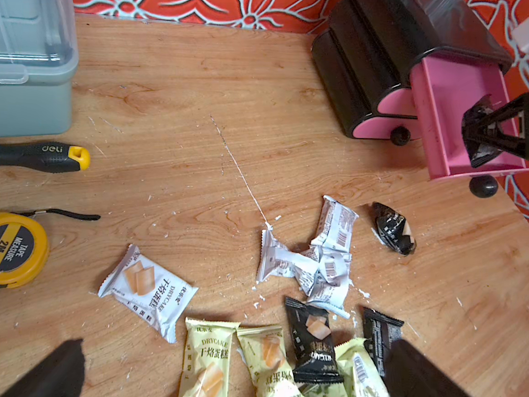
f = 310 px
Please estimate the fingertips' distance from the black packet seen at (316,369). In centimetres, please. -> 25 cm
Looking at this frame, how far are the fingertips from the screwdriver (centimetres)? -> 30 cm
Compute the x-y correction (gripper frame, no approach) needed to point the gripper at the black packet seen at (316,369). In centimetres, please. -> 8 cm right; 20 cm down
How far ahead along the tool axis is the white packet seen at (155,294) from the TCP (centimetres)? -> 15 cm
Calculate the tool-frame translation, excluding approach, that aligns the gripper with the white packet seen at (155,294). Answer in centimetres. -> 7 cm left; 14 cm down
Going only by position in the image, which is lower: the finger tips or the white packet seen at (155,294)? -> the finger tips
